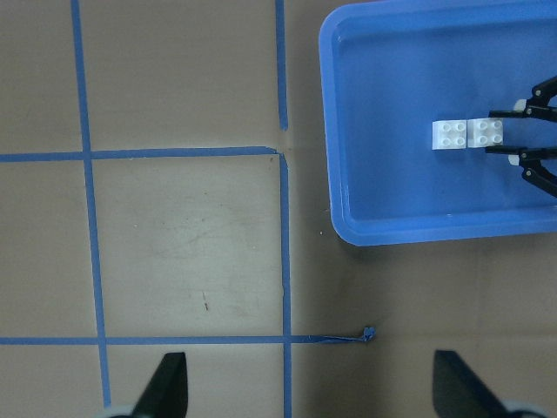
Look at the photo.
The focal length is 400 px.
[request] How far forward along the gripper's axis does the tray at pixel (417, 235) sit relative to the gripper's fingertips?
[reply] Around 309 mm to go.
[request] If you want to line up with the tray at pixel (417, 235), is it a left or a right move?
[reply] I'm going with right.
